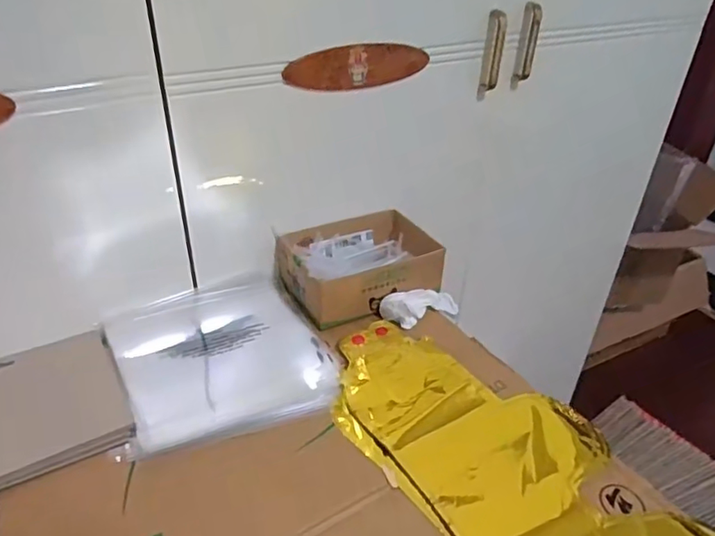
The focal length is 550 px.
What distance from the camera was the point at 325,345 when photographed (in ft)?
2.05

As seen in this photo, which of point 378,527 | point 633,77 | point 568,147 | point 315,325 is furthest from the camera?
point 568,147

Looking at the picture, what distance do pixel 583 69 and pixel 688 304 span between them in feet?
3.61

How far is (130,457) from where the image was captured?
0.51 metres

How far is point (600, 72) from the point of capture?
44.99 inches

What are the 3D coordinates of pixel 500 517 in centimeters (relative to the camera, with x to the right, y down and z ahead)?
(11.9, 20.9, 46.2)

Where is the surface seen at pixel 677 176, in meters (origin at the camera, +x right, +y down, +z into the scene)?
(0.842, -0.242, 1.456)

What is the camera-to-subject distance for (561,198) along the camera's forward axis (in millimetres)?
1342

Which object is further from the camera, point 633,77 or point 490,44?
point 633,77

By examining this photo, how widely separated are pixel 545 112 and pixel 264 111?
78.8cm

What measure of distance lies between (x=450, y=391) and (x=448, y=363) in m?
0.05

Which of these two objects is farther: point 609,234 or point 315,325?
point 609,234

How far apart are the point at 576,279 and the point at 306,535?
44.62 inches

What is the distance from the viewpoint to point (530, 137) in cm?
132.3

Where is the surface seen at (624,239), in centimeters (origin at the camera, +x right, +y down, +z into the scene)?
(61.9, -6.7, 128.1)

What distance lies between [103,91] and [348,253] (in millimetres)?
357

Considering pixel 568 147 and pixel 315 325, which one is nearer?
pixel 315 325

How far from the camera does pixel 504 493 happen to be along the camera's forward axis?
48.2 cm

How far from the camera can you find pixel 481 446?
0.52 metres

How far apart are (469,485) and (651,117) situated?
95.3cm

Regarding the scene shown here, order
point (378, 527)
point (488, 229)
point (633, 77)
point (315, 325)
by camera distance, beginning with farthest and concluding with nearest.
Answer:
point (488, 229) > point (633, 77) > point (315, 325) > point (378, 527)

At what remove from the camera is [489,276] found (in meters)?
1.52

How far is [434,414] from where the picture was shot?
1.793 feet
